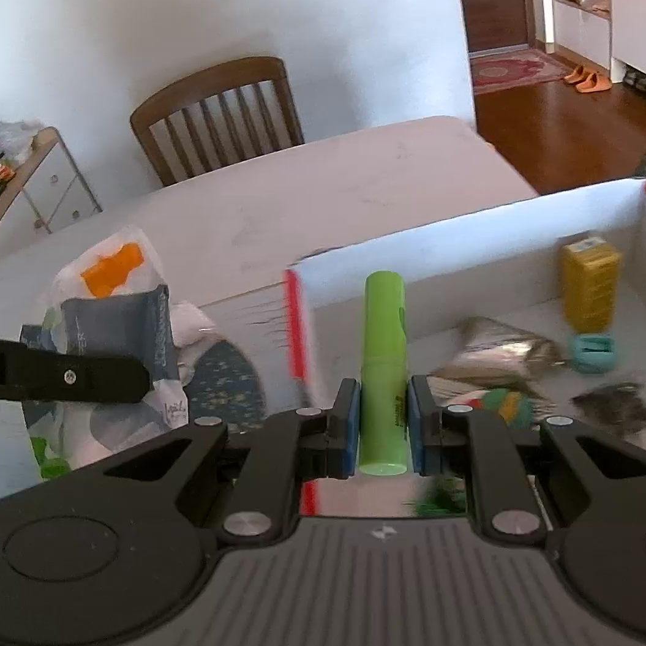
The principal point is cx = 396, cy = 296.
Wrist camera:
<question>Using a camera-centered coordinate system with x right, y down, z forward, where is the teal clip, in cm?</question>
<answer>(15.7, 5.7, 31.3)</answer>
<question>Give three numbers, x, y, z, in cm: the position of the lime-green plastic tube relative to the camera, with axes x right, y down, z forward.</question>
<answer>(0.1, 2.9, 14.7)</answer>
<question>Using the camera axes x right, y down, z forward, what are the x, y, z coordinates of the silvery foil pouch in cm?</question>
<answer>(7.9, 5.1, 29.6)</answer>
